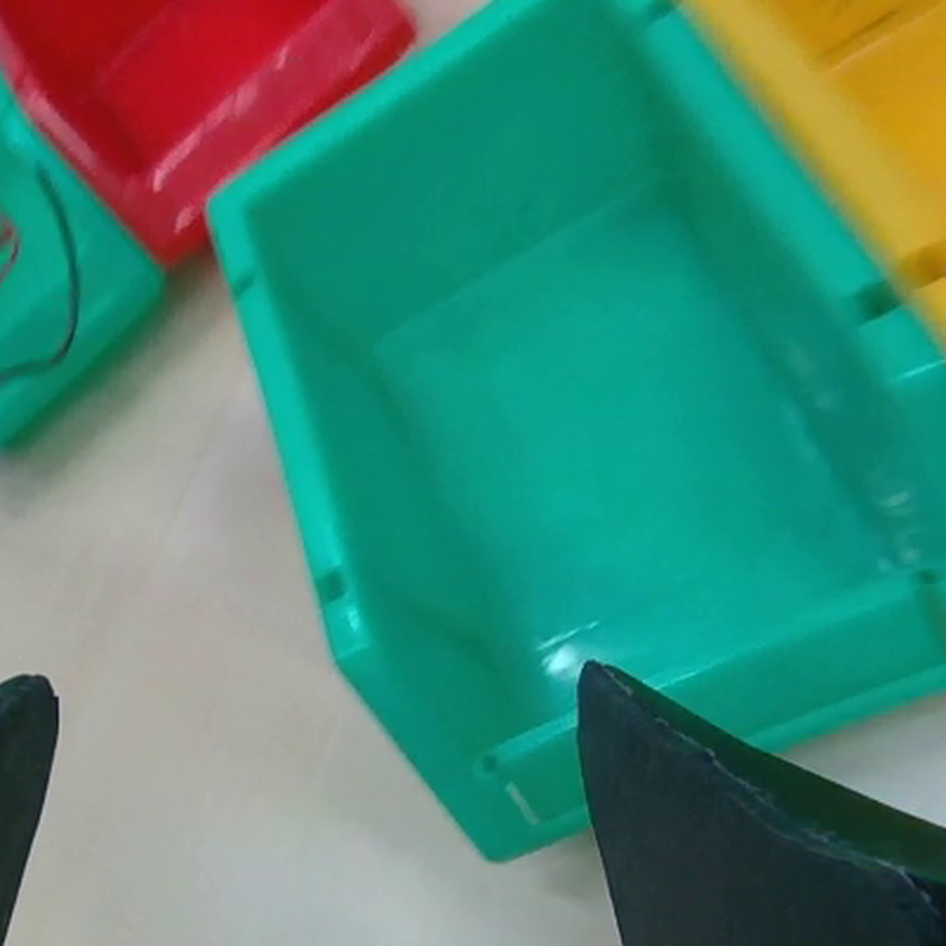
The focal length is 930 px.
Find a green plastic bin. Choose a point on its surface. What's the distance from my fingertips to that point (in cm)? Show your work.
Where the fingertips would meet: at (313, 692), depth ~ 14.9 cm
Green plastic bin: at (610, 405), depth ~ 26.0 cm
Forward = object depth - fingertip depth = 26.0 - 14.9 = 11.1 cm
Right of the fingertips ~ 7.9 cm
Down from the fingertips ~ -6.6 cm
Straight-line distance = sqrt(forward**2 + right**2 + down**2) = sqrt(11.1**2 + 7.9**2 + (-6.6)**2) = 15.1 cm
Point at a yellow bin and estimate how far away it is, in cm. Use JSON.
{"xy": [940, 111], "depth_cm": 23.2}
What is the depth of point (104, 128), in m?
0.396
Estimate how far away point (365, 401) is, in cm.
26.3
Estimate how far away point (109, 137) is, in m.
0.361
